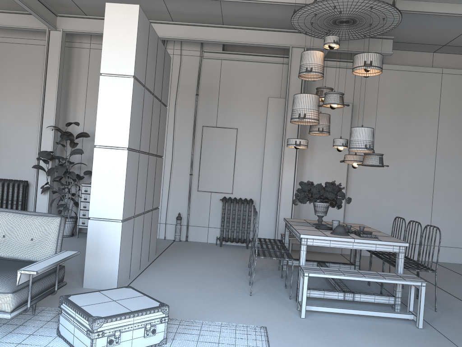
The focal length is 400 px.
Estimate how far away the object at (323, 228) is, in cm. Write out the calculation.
Endpoints: (315, 227), (332, 229)
Actual span ~ 21.5 cm
Apparent span = sqrt((332 - 315)**2 + (229 - 227)**2) = 17 px
Distance from the camera = focal length * actual span / apparent span = 400 * 21.5 / 17 = 505.9 cm
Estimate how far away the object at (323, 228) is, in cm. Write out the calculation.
Endpoints: (315, 227), (331, 229)
Actual span ~ 21.4 cm
Apparent span = sqrt((331 - 315)**2 + (229 - 227)**2) = 16 px
Distance from the camera = focal length * actual span / apparent span = 400 * 21.4 / 16 = 535.0 cm
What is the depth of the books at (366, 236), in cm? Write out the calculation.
Endpoints: (354, 234), (378, 237)
Actual span ~ 28.9 cm
Apparent span = sqrt((378 - 354)**2 + (237 - 234)**2) = 24 px
Distance from the camera = focal length * actual span / apparent span = 400 * 28.9 / 24 = 481.7 cm
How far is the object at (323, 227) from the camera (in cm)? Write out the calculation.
Endpoints: (315, 227), (332, 228)
Actual span ~ 22.2 cm
Apparent span = sqrt((332 - 315)**2 + (228 - 227)**2) = 17 px
Distance from the camera = focal length * actual span / apparent span = 400 * 22.2 / 17 = 522.4 cm
